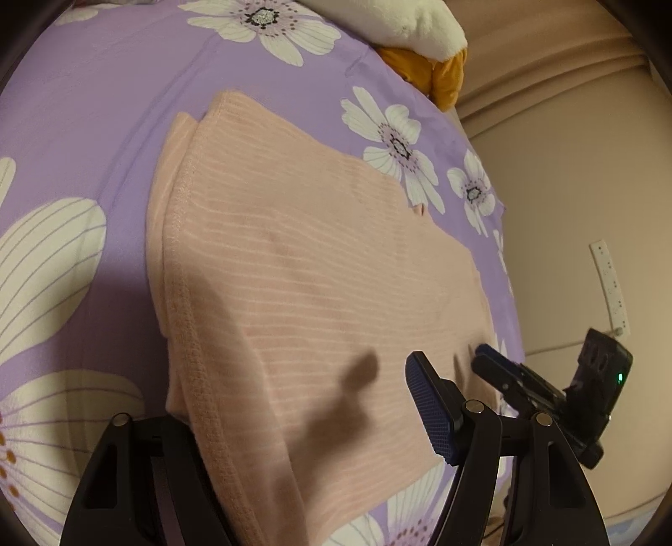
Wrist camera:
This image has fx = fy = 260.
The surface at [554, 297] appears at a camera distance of 79.3 centimetres.
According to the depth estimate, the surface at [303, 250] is 13.2 centimetres from the camera.
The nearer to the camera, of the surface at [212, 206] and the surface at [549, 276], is the surface at [212, 206].
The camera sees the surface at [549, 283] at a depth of 81.9 centimetres.
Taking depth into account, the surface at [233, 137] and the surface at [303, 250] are 7.5 centimetres apart.
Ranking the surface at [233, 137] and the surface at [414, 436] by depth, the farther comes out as the surface at [414, 436].
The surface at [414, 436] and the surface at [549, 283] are 109.1 centimetres apart.
